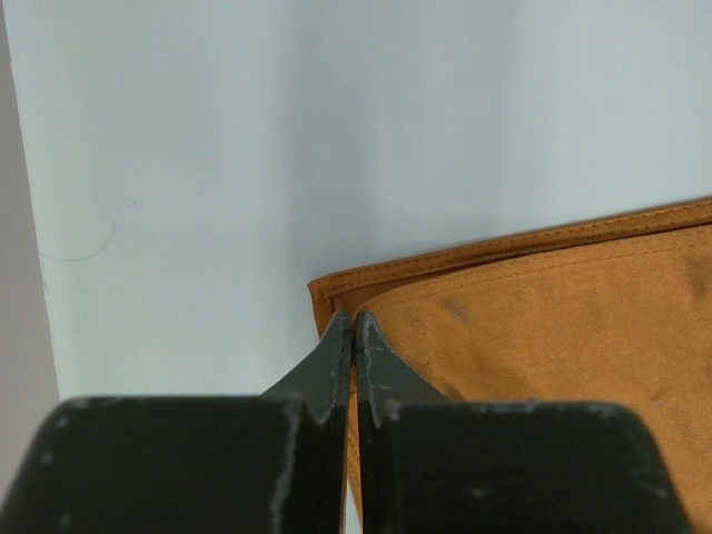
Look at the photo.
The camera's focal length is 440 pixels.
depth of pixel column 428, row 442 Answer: Roughly 33 mm.
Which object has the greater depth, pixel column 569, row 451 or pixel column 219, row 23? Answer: Pixel column 219, row 23 is further away.
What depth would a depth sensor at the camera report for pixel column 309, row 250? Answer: Looks like 172 mm.
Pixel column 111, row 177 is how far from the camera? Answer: Its depth is about 185 mm.
